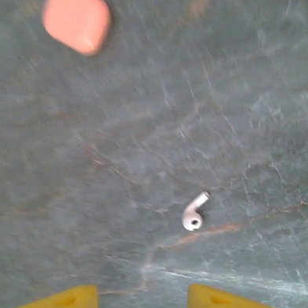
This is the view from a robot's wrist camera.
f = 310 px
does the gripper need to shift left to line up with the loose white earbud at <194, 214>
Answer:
no
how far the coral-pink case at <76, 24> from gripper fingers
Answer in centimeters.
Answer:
It measures 23 centimeters.
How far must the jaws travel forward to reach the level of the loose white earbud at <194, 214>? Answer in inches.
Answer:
6 inches ahead.
